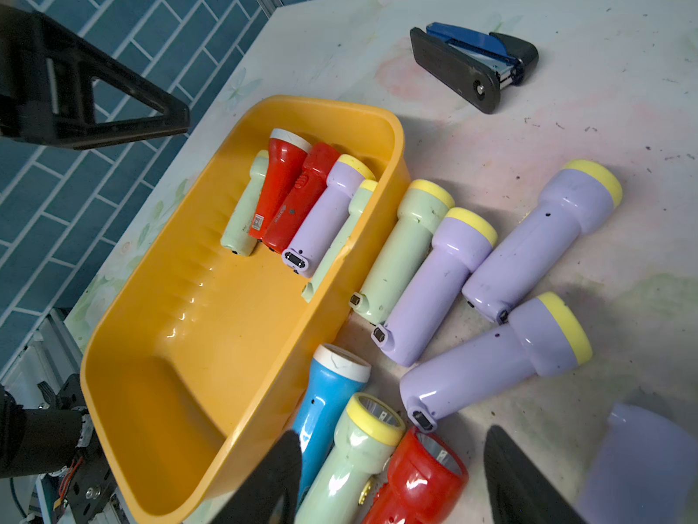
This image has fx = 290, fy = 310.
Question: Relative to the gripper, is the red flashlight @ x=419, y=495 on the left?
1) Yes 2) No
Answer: 2) No

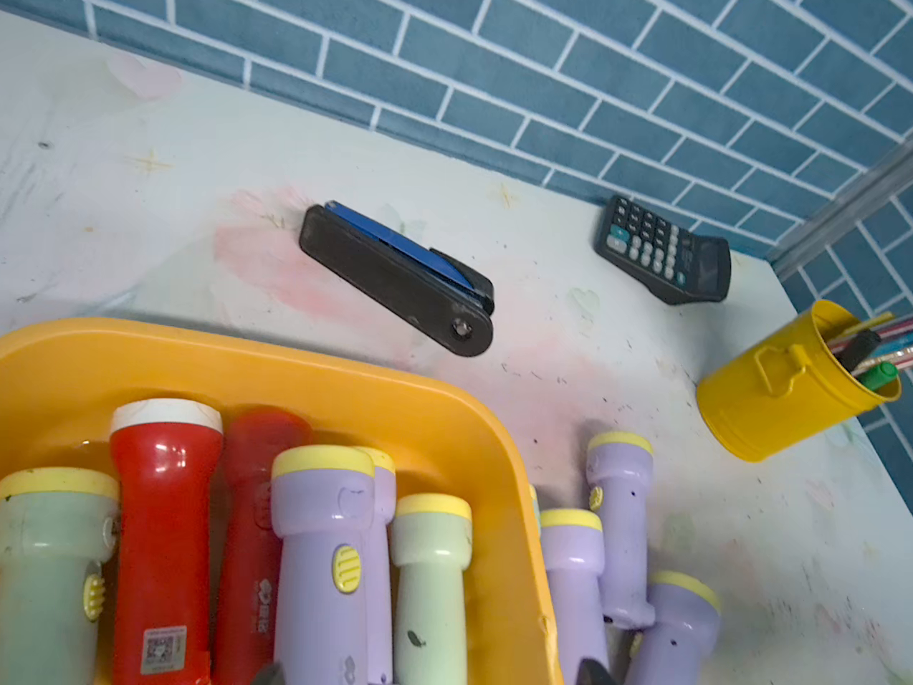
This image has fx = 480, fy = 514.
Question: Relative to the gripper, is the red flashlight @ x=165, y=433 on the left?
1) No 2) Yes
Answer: 2) Yes

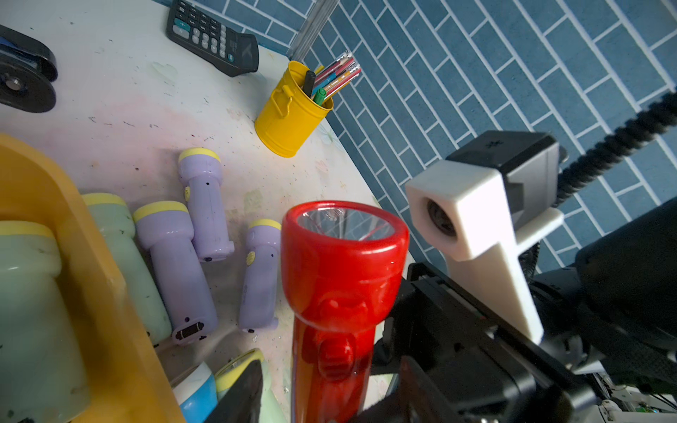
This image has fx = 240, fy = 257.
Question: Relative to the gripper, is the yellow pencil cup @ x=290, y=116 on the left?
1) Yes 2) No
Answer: 1) Yes

